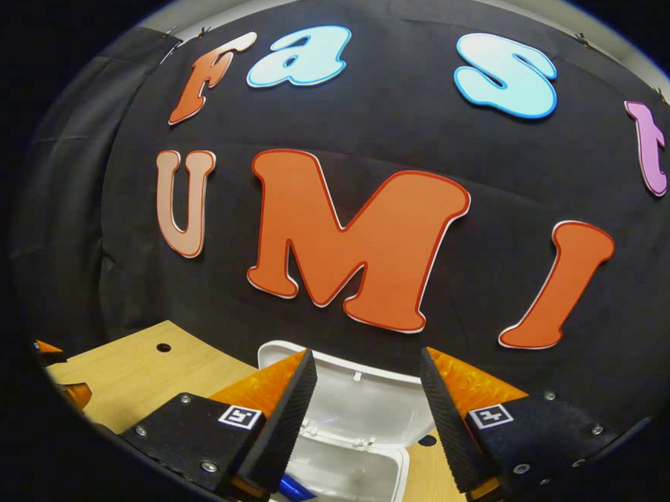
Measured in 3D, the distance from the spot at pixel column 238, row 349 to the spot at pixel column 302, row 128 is 65.3 cm.
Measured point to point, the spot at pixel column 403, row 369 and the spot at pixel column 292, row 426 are 43.0 cm apart.
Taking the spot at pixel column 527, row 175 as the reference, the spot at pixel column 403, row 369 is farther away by 18.3 cm.
